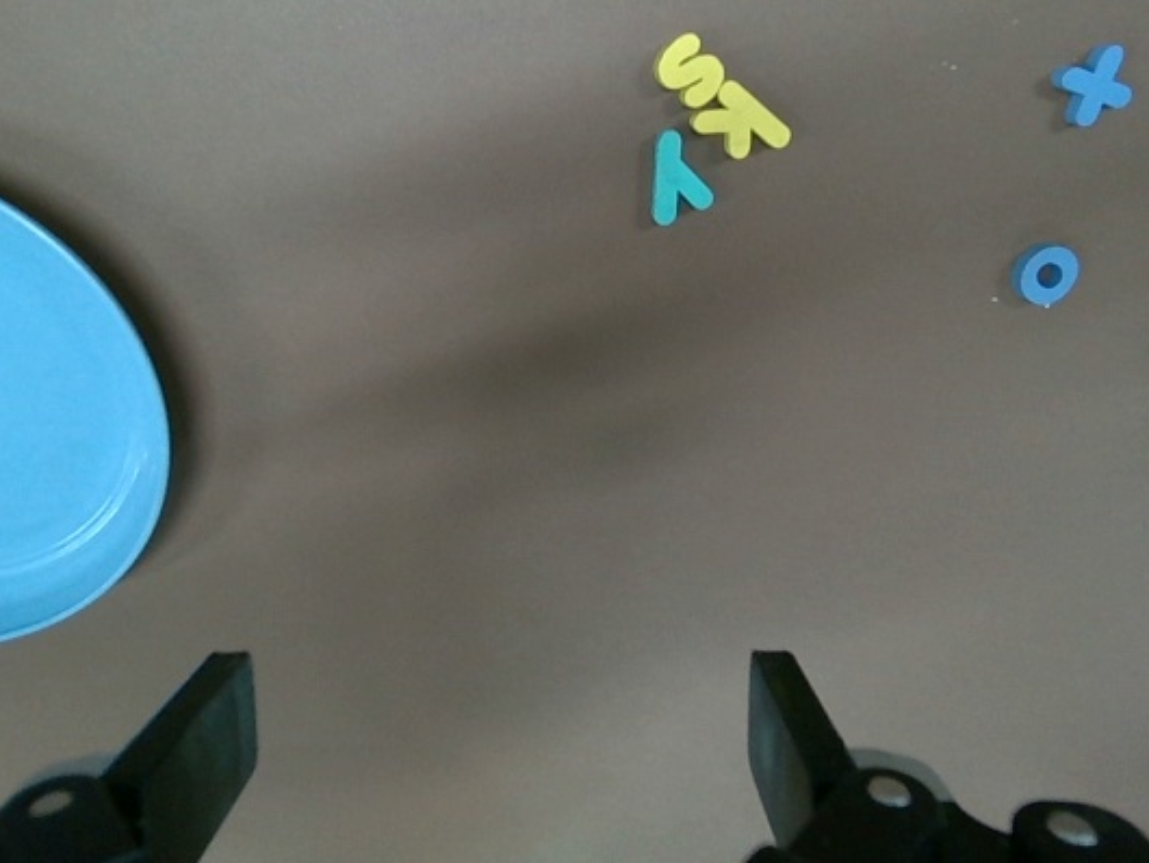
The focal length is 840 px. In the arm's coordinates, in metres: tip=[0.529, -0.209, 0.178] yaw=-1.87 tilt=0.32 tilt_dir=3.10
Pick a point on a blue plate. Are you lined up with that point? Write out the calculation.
Blue plate: at (14, 430)
Where the gripper would land: (490, 334)
Offset right in the picture ≈ -0.183 m
Offset up in the picture ≈ -0.026 m
Picture right, in the arm's axes = (cos(yaw), sin(yaw)) = (cos(-1.87), sin(-1.87)) = (-0.295, -0.956)
Picture up, in the arm's axes = (-sin(yaw), cos(yaw)) = (0.956, -0.295)
Move = offset right × picture right + offset up × picture up = -0.183 × (-0.295, -0.956) + (-0.026) × (0.956, -0.295) = (0.029, 0.183) m
Target = tip + move = (0.529, -0.209) + (0.029, 0.183) = (0.558, -0.026) m
Distance to move = √(0.029² + 0.183²) = 0.185 m
Lined up (within 0.02 m)? 0.185 ≥ 0.02, so no
